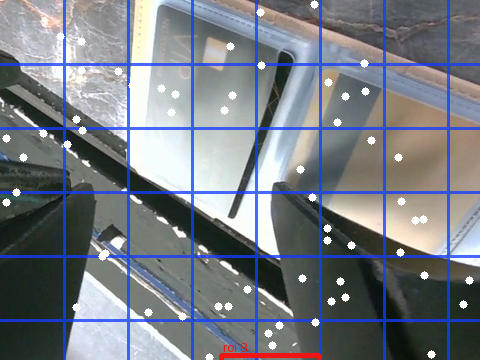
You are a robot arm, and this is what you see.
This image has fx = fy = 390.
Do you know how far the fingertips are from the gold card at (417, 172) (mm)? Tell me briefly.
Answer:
Close to 81 millimeters.
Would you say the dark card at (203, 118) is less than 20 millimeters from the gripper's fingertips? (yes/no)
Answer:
no
